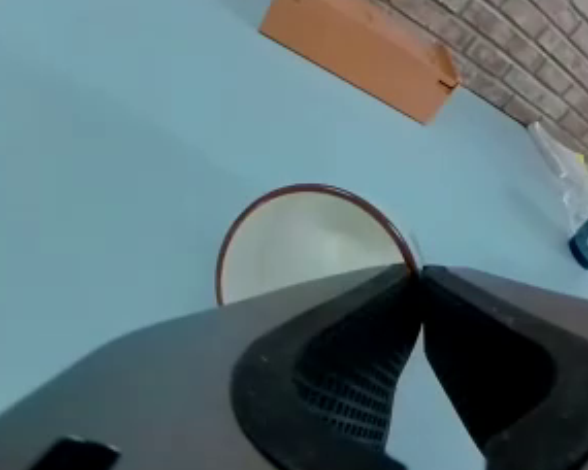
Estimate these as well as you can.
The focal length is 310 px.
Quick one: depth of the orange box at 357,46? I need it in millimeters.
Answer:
~294 mm
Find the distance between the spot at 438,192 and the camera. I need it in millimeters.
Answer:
~301 mm
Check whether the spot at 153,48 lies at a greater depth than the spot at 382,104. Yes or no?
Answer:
No
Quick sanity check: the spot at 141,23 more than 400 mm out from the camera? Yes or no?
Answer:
No
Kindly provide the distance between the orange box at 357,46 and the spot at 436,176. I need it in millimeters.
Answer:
~173 mm
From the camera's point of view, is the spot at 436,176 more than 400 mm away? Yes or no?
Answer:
No
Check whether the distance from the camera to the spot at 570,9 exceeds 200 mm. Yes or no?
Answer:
Yes
